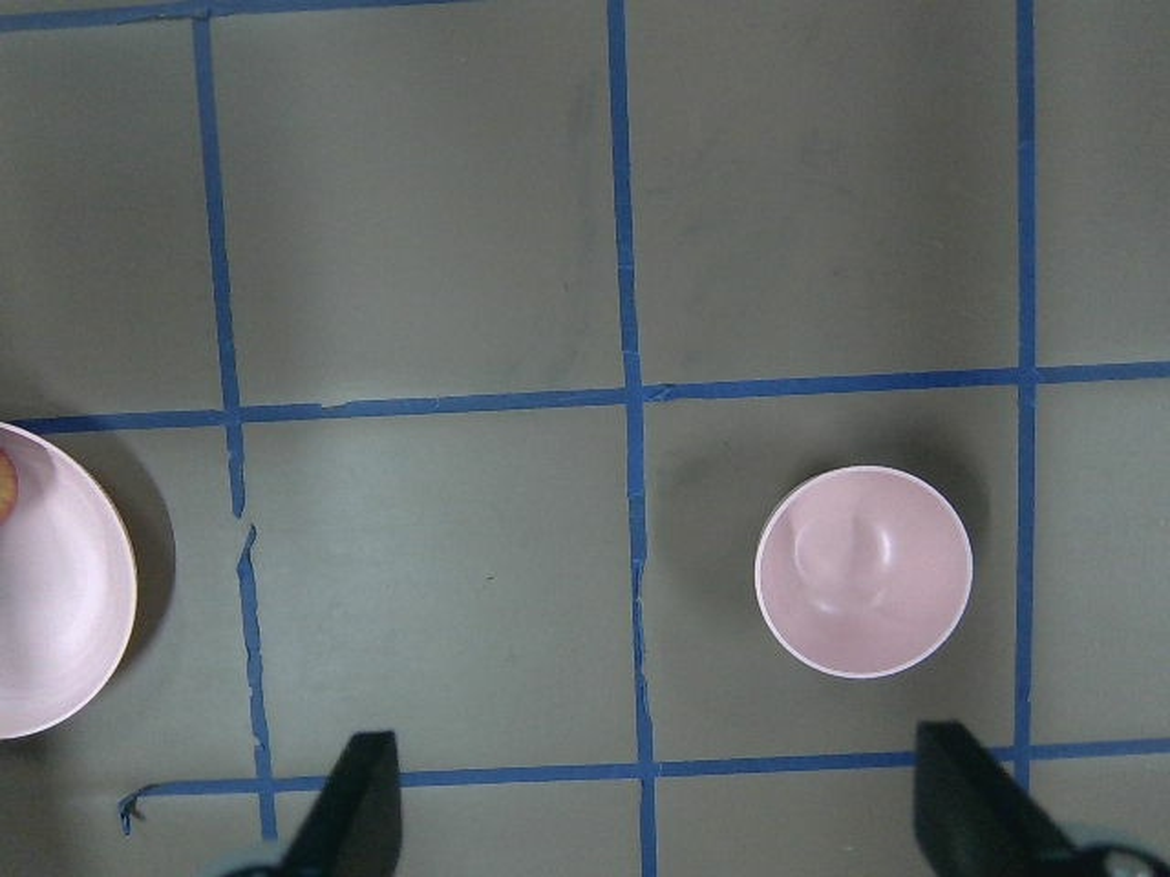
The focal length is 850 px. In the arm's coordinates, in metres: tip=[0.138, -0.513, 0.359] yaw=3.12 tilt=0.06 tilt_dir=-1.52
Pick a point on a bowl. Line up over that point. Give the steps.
Bowl: pixel (863, 558)
Where the gripper would land: (616, 509)
Offset right in the picture ≈ 0.152 m
Offset up in the picture ≈ -0.035 m
Picture right, in the arm's axes = (cos(yaw), sin(yaw)) = (cos(3.12), sin(3.12)) = (-1.000, 0.022)
Picture up, in the arm's axes = (-sin(yaw), cos(yaw)) = (-0.022, -1.000)
Move = offset right × picture right + offset up × picture up = 0.152 × (-1.000, 0.022) + (-0.035) × (-0.022, -1.000) = (-0.151, 0.038) m
Goal = tip + move = (0.138, -0.513) + (-0.151, 0.038) = (-0.013, -0.475) m
Distance to move = √((-0.151)² + 0.038²) = 0.156 m
Already lined up (within 0.02 m)? 0.156 ≥ 0.02, so no
